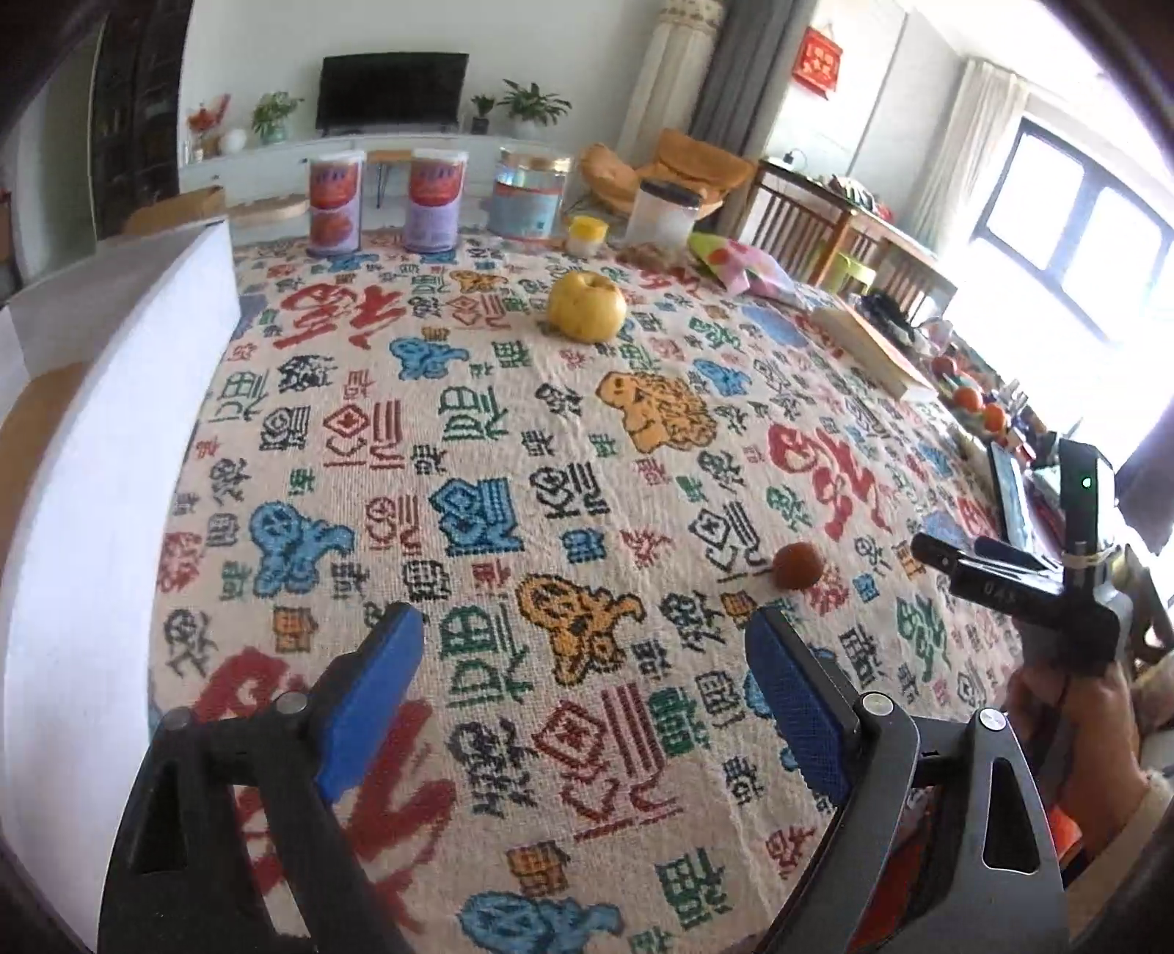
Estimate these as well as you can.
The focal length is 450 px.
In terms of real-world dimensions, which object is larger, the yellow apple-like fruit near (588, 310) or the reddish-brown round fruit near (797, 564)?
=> yellow apple-like fruit
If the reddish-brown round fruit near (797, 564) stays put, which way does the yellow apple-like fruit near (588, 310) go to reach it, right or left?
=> right
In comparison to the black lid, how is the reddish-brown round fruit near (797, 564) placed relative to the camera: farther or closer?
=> closer
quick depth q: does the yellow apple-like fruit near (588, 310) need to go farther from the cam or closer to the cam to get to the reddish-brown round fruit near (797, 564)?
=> closer
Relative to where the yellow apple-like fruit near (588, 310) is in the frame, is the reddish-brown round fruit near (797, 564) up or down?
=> down
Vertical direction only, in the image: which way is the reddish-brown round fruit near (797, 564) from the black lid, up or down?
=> down
